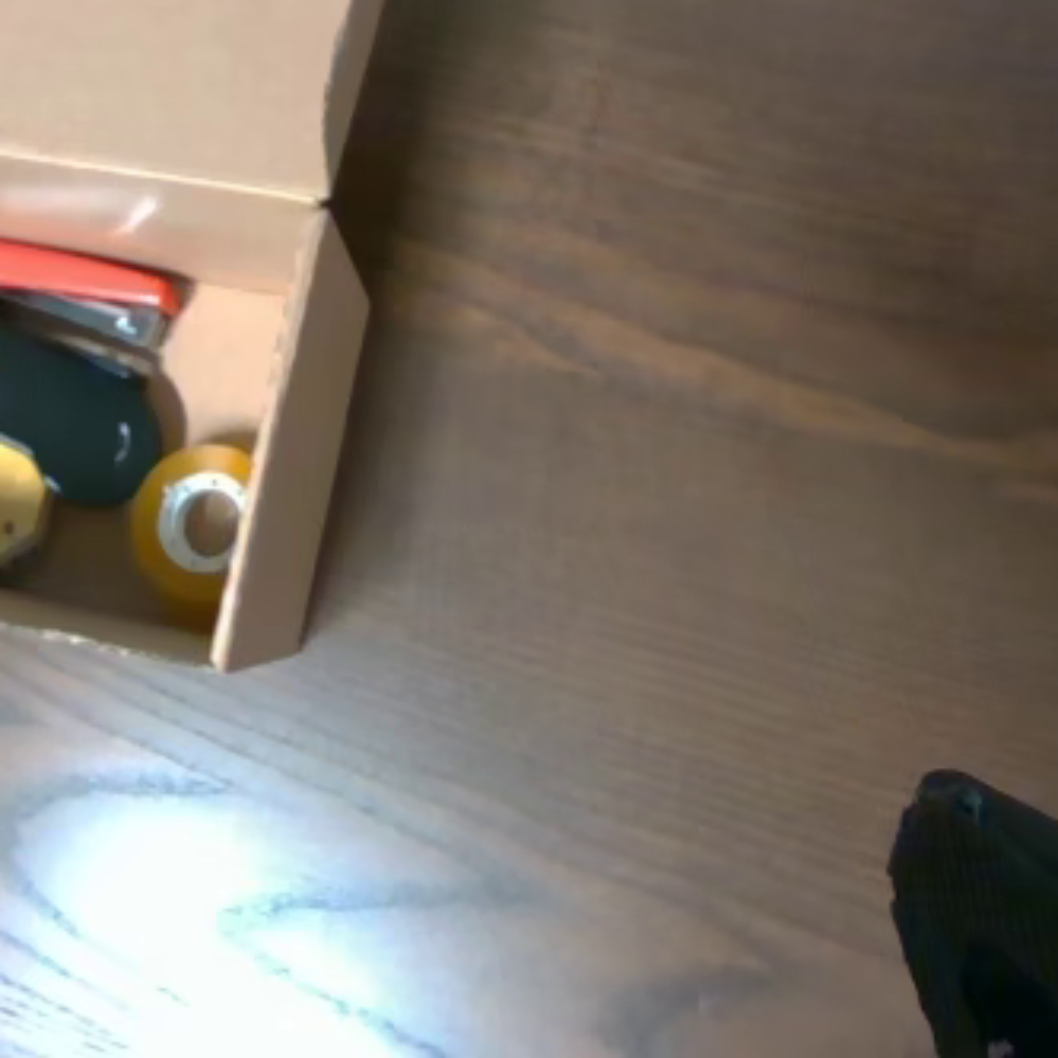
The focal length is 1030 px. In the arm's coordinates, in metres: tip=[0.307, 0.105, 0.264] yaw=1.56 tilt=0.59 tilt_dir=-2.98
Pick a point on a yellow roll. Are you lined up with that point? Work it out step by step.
Yellow roll: at (208, 471)
Going straight down, the gripper lands at: (478, 699)
Offset right in the picture ≈ -0.094 m
Offset up in the picture ≈ 0.080 m
Picture right, in the arm's axes = (cos(yaw), sin(yaw)) = (cos(1.56), sin(1.56)) = (0.011, 1.000)
Picture up, in the arm's axes = (-sin(yaw), cos(yaw)) = (-1.000, 0.011)
Move = offset right × picture right + offset up × picture up = -0.094 × (0.011, 1.000) + 0.080 × (-1.000, 0.011) = (-0.081, -0.093) m
Goal = tip + move = (0.307, 0.105) + (-0.081, -0.093) = (0.226, 0.012) m
Distance to move = √((-0.081)² + (-0.093)²) = 0.123 m
Lined up (within 0.02 m)? 0.123 ≥ 0.02, so no
